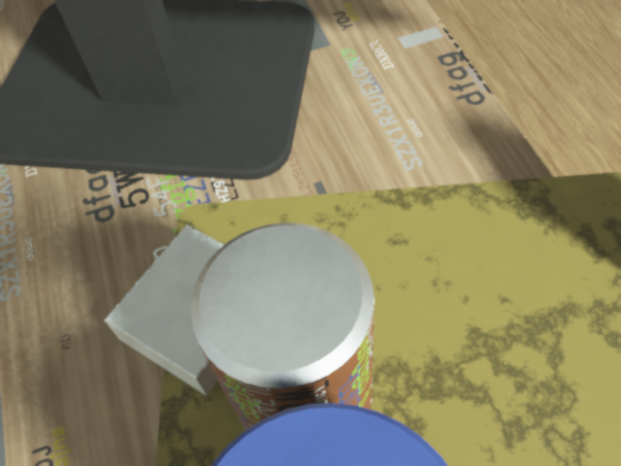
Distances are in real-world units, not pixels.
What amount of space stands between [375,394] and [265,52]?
0.260 metres

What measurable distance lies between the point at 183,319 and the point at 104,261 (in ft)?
0.279

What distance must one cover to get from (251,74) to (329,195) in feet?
0.378

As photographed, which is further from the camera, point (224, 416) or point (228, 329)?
point (224, 416)

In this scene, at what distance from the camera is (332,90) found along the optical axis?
0.450 metres

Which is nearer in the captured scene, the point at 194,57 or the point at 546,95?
the point at 194,57

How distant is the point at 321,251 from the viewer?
23.4cm

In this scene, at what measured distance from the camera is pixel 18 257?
1.284 feet

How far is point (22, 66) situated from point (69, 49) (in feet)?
0.117

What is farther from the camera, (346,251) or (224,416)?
(224,416)

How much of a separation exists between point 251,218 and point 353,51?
161 mm

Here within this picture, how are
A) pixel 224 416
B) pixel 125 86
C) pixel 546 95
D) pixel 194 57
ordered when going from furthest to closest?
pixel 546 95, pixel 194 57, pixel 125 86, pixel 224 416

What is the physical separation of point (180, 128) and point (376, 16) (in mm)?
179

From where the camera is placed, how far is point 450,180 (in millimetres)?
400

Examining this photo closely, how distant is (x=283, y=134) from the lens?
0.417 meters

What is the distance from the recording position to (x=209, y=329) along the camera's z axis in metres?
0.220

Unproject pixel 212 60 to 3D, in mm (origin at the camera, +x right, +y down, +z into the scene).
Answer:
(-71, -124, 461)

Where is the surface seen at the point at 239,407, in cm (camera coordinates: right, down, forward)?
(-2.8, 6.8, 25.1)

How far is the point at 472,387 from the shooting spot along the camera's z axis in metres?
0.327

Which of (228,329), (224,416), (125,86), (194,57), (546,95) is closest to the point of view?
(228,329)

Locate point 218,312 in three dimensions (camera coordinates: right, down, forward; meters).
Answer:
(-0.032, 0.028, 0.224)

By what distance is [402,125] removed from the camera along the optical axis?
1.403 feet

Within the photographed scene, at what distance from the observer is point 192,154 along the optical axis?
1.357ft
